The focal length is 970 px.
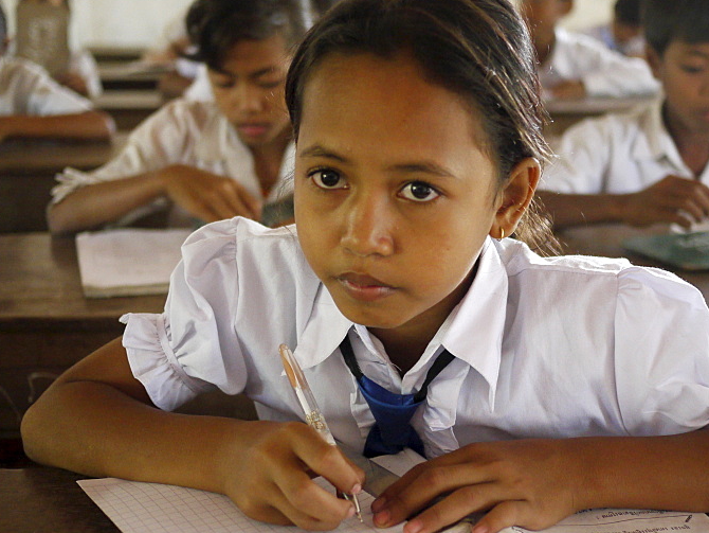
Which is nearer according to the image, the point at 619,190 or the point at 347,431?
the point at 347,431

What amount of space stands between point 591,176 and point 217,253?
1.44 meters

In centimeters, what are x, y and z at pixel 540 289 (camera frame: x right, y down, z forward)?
(19, 2, 99)

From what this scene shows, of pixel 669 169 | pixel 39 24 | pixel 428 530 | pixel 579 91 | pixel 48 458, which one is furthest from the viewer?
pixel 39 24

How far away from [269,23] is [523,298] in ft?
3.85

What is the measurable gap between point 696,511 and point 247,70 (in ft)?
4.77

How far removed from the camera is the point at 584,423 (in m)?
0.99

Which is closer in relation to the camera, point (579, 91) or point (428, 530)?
point (428, 530)

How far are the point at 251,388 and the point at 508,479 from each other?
15.3 inches

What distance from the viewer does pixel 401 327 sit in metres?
1.04

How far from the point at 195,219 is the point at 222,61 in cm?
37

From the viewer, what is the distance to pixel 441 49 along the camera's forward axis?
84 centimetres

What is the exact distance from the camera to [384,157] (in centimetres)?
81

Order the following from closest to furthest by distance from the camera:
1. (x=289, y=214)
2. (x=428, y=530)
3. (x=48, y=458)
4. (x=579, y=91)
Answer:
1. (x=428, y=530)
2. (x=48, y=458)
3. (x=289, y=214)
4. (x=579, y=91)

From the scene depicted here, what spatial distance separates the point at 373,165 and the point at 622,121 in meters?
1.62

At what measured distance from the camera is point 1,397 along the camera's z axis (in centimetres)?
148

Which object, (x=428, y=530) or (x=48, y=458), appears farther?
(x=48, y=458)

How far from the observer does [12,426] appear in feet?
4.94

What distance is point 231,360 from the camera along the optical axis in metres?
1.04

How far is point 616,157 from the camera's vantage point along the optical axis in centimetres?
227

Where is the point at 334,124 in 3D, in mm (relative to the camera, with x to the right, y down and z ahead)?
(-16, -120, 829)

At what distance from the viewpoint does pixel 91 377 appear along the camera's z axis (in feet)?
3.29

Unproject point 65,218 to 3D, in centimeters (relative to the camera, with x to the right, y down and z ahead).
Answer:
(-58, -10, 199)
